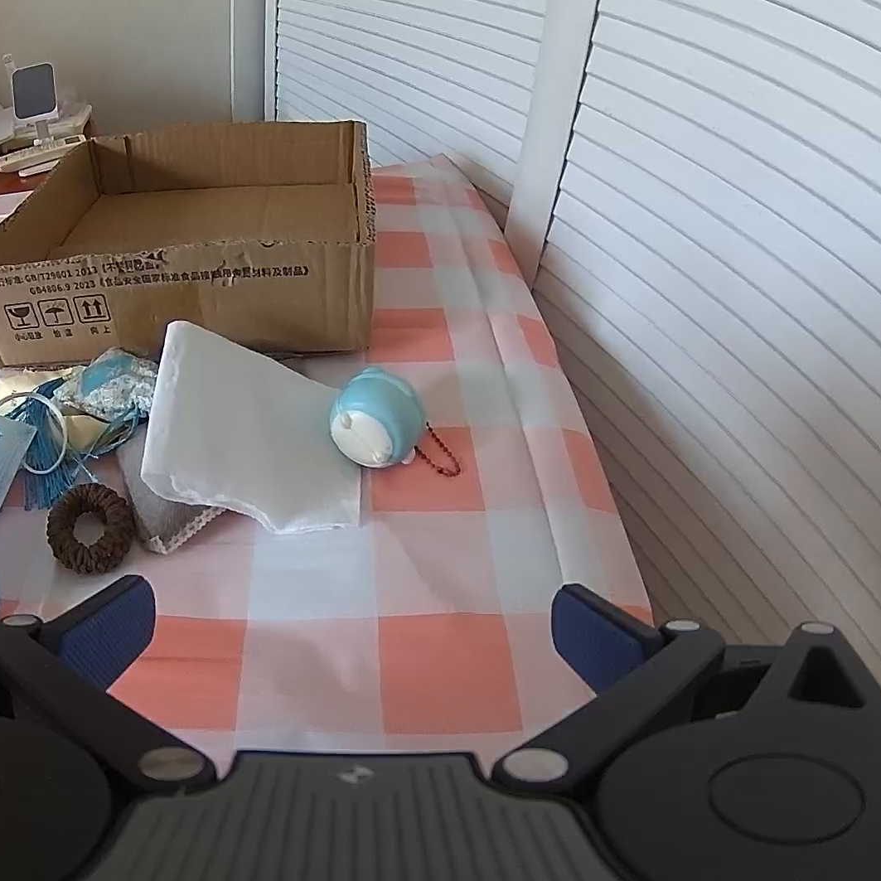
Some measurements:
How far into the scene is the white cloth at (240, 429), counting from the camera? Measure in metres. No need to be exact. The camera is 0.29 metres from the white cloth at (240, 429).
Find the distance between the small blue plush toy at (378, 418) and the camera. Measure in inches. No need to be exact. Its depth is about 11 inches.
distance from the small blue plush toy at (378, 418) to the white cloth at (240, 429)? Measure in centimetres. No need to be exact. Looks like 6 centimetres.
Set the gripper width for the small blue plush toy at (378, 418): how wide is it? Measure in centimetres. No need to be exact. Best guess: 4 centimetres.
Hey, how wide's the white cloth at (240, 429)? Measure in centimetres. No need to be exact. About 10 centimetres across.
